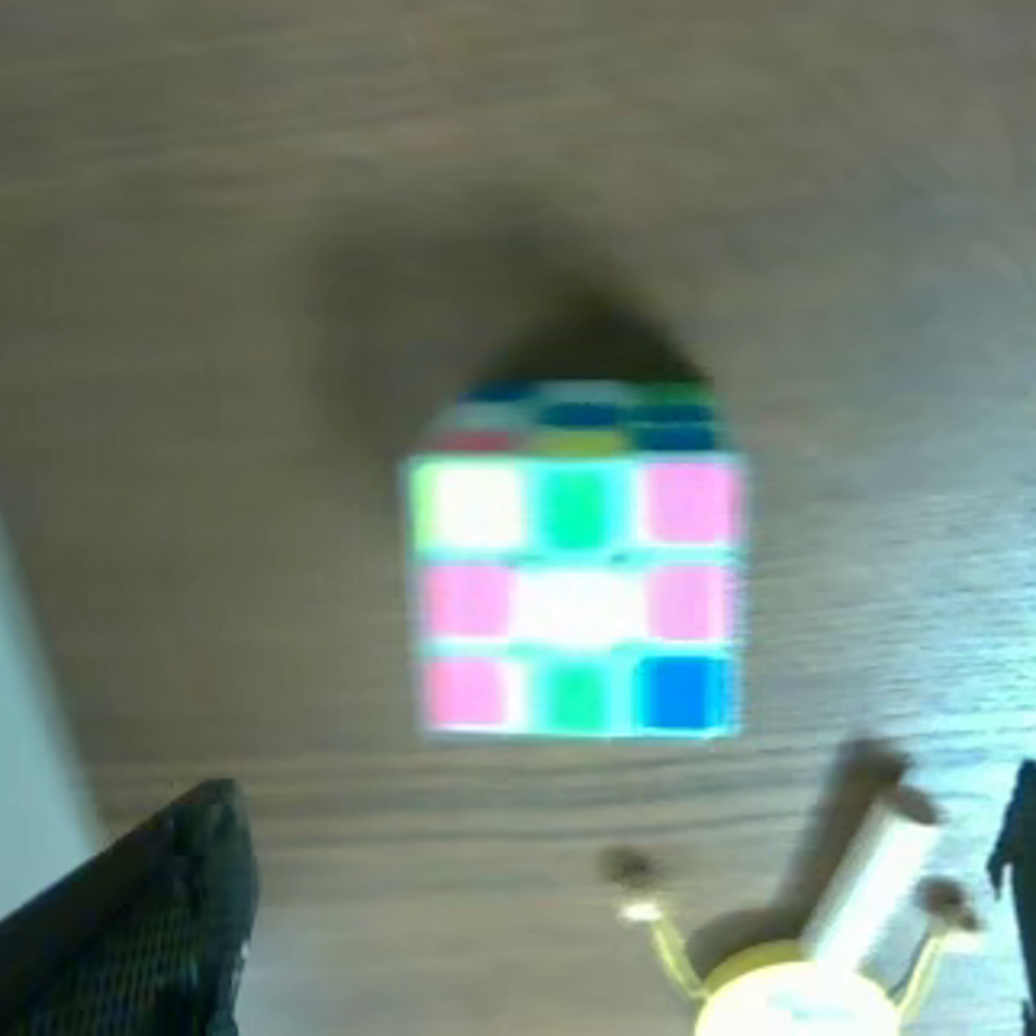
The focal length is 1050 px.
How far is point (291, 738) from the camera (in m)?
0.266
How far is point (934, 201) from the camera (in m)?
0.220
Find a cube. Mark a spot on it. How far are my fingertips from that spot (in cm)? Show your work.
Where the fingertips would meet: at (599, 836), depth ~ 9.5 cm
Cube: at (571, 474), depth ~ 18.1 cm
Ahead = object depth - fingertip depth = 18.1 - 9.5 = 8.6 cm
Right of the fingertips ~ -0.5 cm
Down from the fingertips ~ -3.1 cm
Distance = sqrt(ahead**2 + right**2 + down**2) = sqrt(8.6**2 + (-0.5)**2 + (-3.1)**2) = 9.2 cm
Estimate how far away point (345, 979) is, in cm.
28.9
